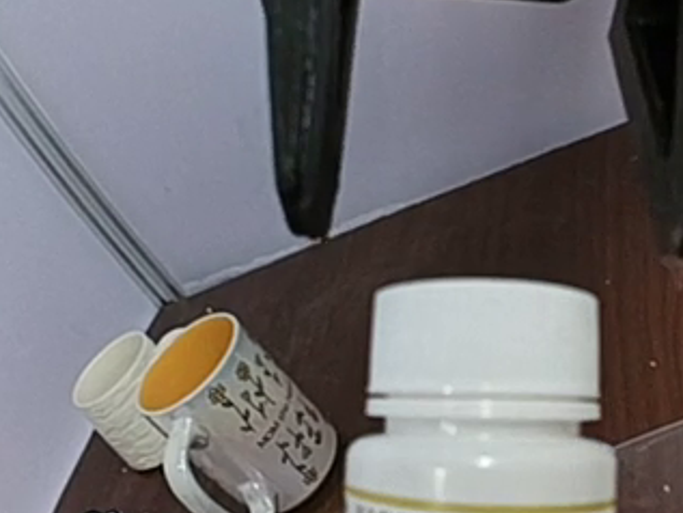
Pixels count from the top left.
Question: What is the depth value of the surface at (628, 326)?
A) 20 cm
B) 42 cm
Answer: B) 42 cm

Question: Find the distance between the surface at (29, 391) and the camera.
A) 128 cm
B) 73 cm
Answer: B) 73 cm

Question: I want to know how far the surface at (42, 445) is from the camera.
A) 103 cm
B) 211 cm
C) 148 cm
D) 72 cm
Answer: D) 72 cm

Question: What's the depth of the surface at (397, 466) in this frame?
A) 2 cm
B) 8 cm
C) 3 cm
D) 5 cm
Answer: B) 8 cm

